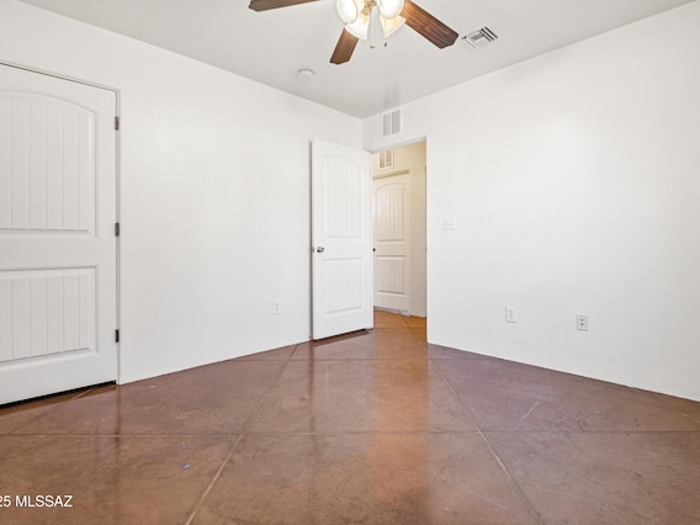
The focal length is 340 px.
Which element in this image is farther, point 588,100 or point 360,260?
point 360,260

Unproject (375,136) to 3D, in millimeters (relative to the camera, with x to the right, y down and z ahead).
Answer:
(293, -1434, 3896)

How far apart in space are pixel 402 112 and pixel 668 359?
3061 millimetres

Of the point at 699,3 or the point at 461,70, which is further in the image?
the point at 461,70

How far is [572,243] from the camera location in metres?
2.55

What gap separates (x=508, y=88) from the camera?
2.87m

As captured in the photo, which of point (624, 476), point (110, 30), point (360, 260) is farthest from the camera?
point (360, 260)

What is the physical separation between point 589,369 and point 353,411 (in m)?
1.81

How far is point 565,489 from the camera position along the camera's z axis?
51.8 inches

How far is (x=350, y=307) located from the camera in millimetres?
3824

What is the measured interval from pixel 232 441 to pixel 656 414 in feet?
7.64

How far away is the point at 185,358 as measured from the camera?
9.12 ft

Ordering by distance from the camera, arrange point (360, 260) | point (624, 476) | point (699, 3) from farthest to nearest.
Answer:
1. point (360, 260)
2. point (699, 3)
3. point (624, 476)

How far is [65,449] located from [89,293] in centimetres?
109

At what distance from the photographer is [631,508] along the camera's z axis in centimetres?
121

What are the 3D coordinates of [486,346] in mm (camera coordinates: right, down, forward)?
(1224, 755, 3040)

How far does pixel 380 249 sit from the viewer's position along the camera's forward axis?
543 cm

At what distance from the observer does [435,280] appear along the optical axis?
11.2ft

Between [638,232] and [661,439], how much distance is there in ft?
4.29

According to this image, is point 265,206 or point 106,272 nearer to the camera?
point 106,272

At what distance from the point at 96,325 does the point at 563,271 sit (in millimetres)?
3420

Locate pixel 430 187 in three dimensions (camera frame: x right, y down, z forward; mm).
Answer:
(817, -751, 3435)

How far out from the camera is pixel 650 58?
86.8 inches
